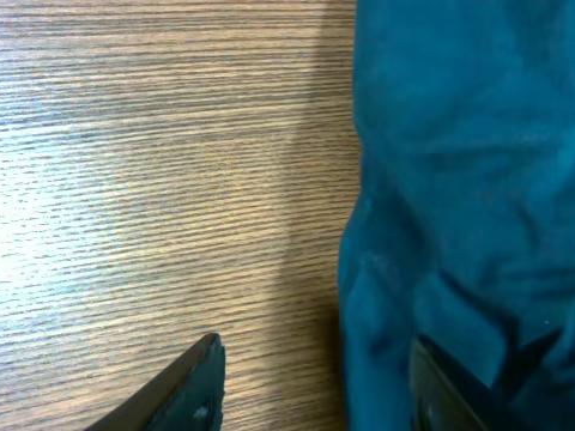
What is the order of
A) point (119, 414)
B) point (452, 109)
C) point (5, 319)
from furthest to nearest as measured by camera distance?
point (452, 109), point (5, 319), point (119, 414)

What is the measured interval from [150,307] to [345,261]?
0.075 metres

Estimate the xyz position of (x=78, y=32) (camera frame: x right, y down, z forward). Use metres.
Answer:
(-0.072, -0.063, 0.140)

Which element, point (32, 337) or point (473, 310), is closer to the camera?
point (32, 337)

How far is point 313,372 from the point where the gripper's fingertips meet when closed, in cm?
6.8

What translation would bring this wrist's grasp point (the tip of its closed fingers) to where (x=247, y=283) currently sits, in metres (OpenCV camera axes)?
(-0.022, -0.008, 0.056)

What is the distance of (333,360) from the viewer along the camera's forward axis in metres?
0.158

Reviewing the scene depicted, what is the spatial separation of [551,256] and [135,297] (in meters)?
0.176

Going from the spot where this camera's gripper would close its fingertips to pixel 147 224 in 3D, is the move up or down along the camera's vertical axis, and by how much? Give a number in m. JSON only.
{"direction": "up", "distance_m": 0.031}

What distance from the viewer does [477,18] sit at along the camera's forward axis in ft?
0.527

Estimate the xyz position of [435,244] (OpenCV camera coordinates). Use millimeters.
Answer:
(63, 12, 160)

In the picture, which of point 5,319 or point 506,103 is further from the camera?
point 506,103

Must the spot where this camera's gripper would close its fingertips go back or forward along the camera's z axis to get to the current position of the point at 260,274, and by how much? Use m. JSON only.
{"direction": "forward", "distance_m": 0.057}

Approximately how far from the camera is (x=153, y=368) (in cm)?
14.7

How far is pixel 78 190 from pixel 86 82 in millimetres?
38

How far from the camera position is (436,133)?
158 mm

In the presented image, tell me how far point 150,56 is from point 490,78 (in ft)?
0.455

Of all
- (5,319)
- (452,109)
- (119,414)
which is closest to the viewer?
(119,414)

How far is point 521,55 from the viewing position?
164mm

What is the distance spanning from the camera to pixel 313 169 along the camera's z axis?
0.507 ft

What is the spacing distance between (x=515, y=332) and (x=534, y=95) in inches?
4.20

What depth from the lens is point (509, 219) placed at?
0.163 m

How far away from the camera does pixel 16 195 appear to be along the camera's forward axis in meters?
0.138

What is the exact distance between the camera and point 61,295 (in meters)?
0.141

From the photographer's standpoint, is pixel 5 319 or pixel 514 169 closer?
pixel 5 319

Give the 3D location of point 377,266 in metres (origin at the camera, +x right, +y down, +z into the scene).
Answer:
(0.037, 0.021, 0.157)

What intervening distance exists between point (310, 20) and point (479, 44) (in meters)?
0.074
